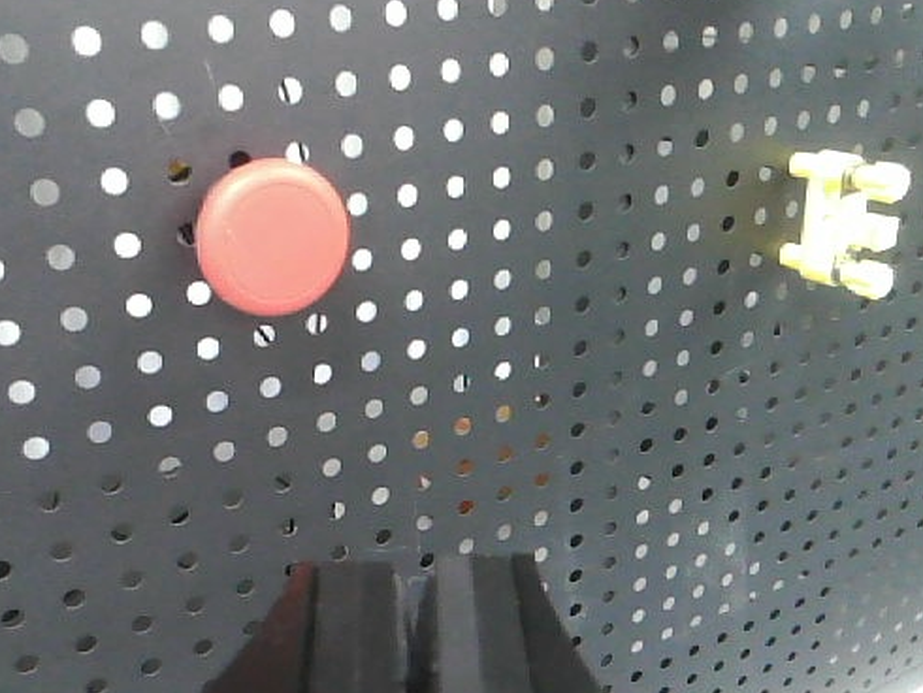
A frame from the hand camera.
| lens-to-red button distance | 8.9 in. |
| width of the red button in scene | 1.5 in. |
